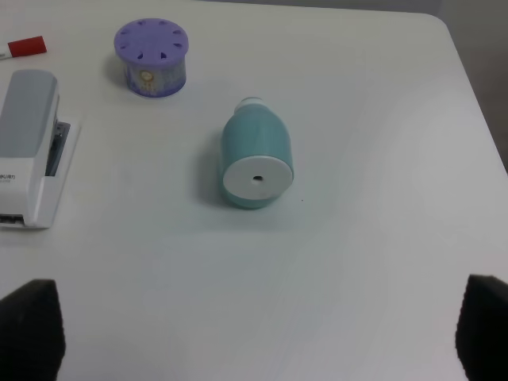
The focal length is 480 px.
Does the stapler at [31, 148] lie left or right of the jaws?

left

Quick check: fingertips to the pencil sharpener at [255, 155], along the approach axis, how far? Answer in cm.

around 25.6 cm

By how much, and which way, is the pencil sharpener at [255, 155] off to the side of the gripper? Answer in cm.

0.1 cm left

